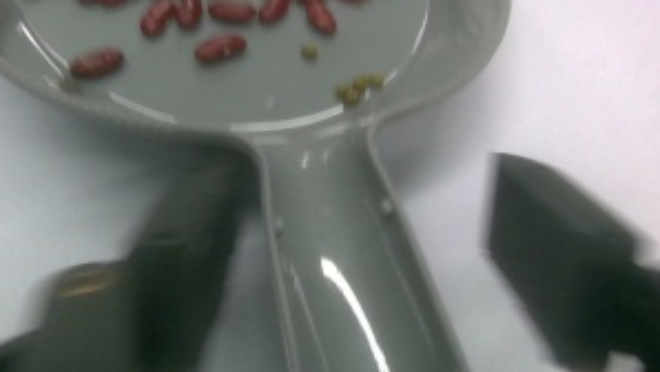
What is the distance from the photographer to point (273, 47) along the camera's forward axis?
0.527 ft

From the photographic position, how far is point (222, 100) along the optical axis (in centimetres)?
14.4

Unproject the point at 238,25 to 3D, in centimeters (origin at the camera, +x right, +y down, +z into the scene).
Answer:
(-3.2, -5.5, 16.2)

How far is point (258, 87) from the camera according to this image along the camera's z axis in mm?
150

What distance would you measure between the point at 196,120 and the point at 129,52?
0.04 meters

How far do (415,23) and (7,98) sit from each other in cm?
13.7

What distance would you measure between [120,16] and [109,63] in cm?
2.2

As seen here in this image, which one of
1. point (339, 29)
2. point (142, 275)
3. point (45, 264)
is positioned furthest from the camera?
point (339, 29)

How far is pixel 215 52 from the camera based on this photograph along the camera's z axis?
0.15 metres

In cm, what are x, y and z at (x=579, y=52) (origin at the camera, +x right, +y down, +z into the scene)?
(9.9, -5.3, 19.0)

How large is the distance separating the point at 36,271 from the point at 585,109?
0.591ft

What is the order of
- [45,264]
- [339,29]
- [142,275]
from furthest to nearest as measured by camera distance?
1. [339,29]
2. [45,264]
3. [142,275]

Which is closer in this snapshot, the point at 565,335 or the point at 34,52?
the point at 565,335

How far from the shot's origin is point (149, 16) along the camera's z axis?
0.15 meters

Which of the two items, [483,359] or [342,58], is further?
[342,58]

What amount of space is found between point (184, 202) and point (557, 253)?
0.195 feet

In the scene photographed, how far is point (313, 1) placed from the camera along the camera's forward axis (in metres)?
0.17

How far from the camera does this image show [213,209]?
0.08 metres

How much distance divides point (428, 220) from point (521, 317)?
0.04m

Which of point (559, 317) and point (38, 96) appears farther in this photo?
point (38, 96)

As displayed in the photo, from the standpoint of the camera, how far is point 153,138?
12.7cm

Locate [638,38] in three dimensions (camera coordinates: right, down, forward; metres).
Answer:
(0.129, -0.062, 0.200)

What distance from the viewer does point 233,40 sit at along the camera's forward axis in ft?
0.51
